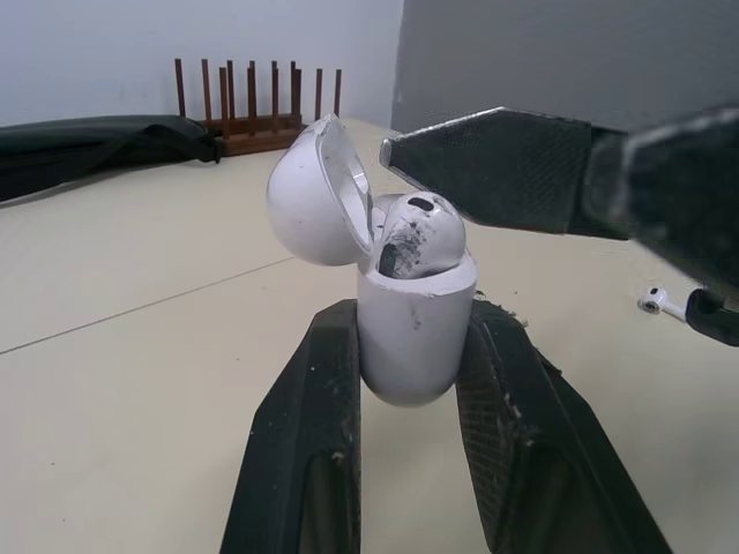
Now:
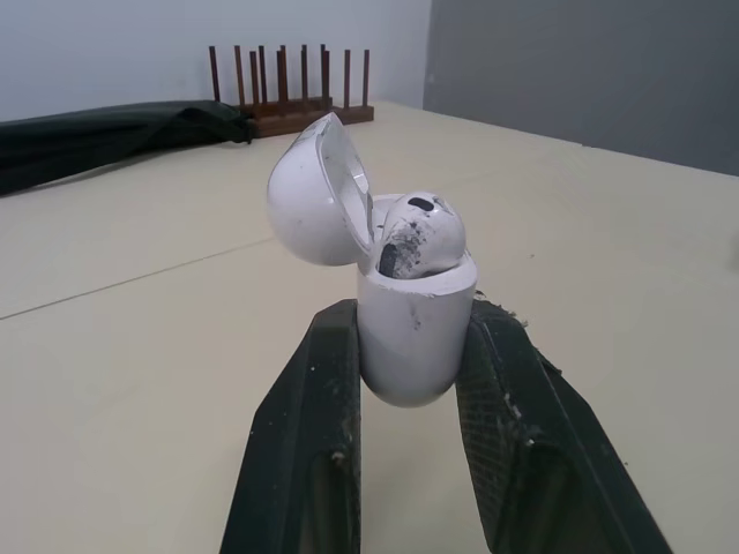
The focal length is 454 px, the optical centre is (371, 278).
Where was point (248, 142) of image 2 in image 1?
[217, 161]
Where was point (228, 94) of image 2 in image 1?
[193, 109]
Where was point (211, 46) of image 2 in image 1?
[177, 59]
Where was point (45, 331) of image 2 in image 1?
out of view
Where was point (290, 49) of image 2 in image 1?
[259, 64]
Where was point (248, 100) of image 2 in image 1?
[216, 117]
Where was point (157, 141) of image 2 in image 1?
[117, 158]
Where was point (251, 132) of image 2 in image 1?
[219, 150]
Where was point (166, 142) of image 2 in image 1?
[128, 160]
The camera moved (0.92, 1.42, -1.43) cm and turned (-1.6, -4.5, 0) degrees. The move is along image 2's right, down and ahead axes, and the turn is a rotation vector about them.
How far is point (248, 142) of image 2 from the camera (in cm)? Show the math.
In image 1: (217, 161)
Lens distortion: small
With the camera's turn undone = (217, 161) rotated by (1.6, 4.5, 0) degrees = (255, 150)
Shift in y = 150 - 142 = 8 px, too small to triangulate
Depth ~ 55.2 cm
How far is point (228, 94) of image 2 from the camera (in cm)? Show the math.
In image 1: (193, 109)
Lens distortion: small
With the camera's turn undone = (193, 109) rotated by (1.6, 4.5, 0) degrees = (231, 99)
Shift in y = 99 - 94 = 5 px, too small to triangulate
Depth ~ 65.7 cm
